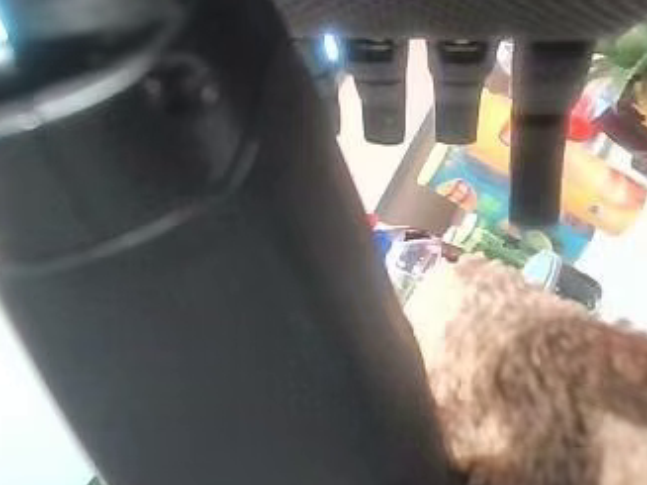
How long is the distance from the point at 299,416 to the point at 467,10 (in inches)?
2.07

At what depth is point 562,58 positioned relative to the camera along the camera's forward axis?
10.7 centimetres

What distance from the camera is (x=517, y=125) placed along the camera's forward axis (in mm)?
130

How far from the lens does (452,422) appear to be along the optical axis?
9.7cm

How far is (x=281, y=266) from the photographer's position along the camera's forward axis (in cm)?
6.4

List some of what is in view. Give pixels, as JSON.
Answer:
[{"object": "cloth", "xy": [632, 460]}]

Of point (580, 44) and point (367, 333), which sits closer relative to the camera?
point (367, 333)

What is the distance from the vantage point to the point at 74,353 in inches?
2.61

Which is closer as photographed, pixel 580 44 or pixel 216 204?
pixel 216 204

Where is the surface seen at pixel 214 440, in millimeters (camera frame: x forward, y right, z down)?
(71, -12, 22)

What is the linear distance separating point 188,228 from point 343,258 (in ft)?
0.058

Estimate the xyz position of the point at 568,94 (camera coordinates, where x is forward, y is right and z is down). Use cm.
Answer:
(11.8, 5.2, -3.1)

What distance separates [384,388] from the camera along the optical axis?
7.5 centimetres

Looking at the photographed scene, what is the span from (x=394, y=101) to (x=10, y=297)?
0.102 metres

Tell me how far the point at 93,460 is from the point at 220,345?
0.021 meters

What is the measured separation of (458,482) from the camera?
86mm

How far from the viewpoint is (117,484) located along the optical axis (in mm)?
75
